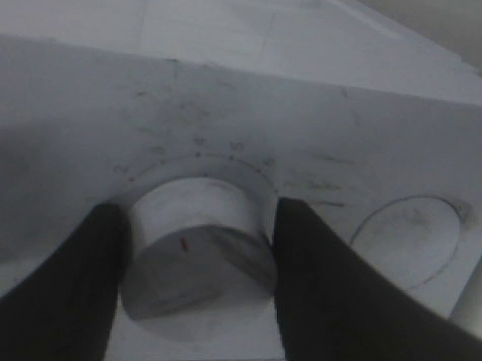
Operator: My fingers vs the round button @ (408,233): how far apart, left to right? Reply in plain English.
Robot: Probably 63 millimetres to the right.
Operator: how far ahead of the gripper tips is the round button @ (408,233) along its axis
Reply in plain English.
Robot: Close to 23 millimetres.
